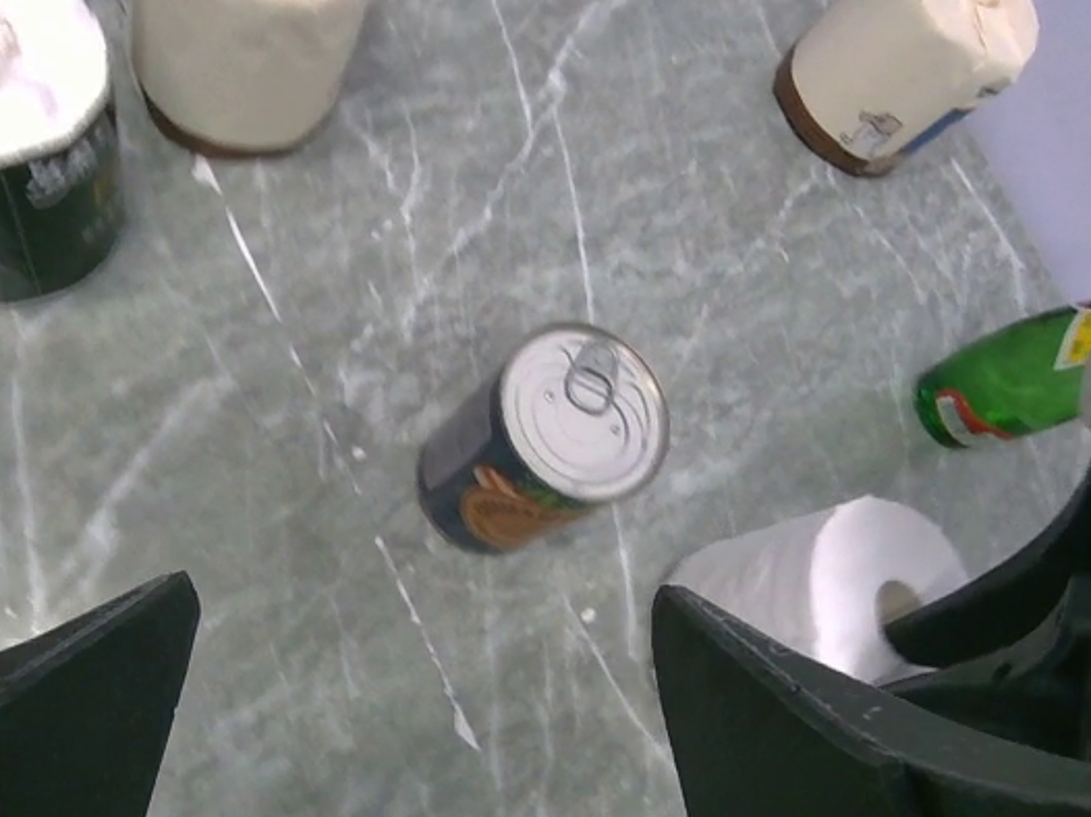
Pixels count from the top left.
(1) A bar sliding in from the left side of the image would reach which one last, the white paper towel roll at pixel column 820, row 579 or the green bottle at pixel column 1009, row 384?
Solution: The green bottle.
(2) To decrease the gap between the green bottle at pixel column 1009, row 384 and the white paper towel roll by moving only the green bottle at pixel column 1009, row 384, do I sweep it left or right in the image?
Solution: Left.
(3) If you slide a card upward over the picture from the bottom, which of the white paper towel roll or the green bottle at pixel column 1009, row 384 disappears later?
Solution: The green bottle.
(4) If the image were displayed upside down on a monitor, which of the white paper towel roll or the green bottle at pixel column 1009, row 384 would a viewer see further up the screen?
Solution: The white paper towel roll.
